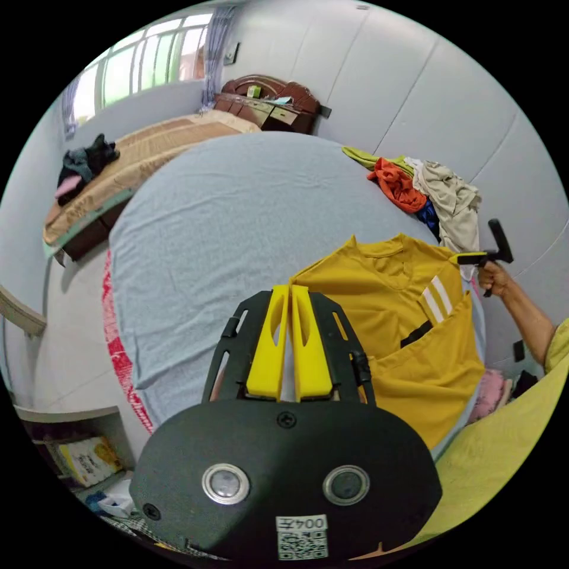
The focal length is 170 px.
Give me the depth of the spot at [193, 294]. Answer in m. Maybe 0.249m.
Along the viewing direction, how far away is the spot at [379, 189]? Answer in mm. About 589mm from the camera.
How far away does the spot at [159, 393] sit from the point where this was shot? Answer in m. 0.174m from the camera.
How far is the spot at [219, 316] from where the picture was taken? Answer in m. The spot at [219, 316] sits about 0.246m away.
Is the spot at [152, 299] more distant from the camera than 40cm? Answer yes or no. no
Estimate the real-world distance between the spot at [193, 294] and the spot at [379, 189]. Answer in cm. Somewhere around 79.2cm.
